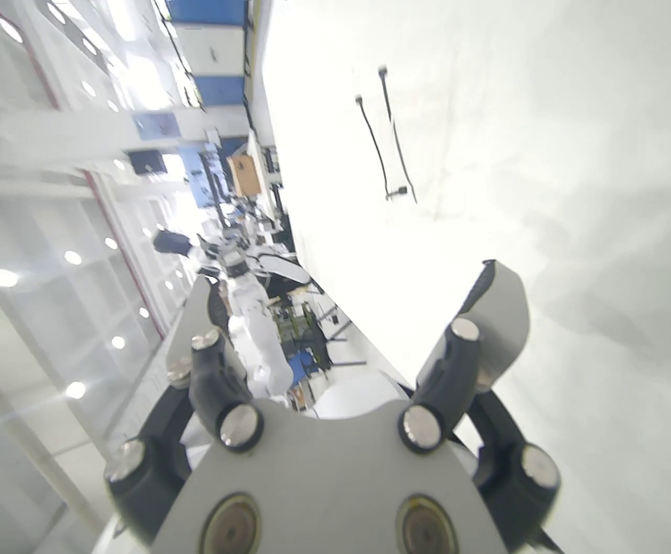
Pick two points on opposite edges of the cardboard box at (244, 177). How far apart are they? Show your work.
True size ≈ 29.9 cm
Opposite edges: (239, 155), (249, 195)
Apparent size = √((249 − 239)² + (195 − 155)²) = 41 px
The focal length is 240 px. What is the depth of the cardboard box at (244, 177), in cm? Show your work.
Depth = focal length × true size / apparent size = 240 × 29.9 / 41 = 175.0 cm
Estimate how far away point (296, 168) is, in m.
0.56
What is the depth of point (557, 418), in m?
0.14
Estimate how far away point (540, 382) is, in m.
0.14
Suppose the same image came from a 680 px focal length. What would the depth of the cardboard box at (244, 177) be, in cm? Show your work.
Depth = focal length × true size / apparent size = 680 × 29.9 / 41 = 495.9 cm
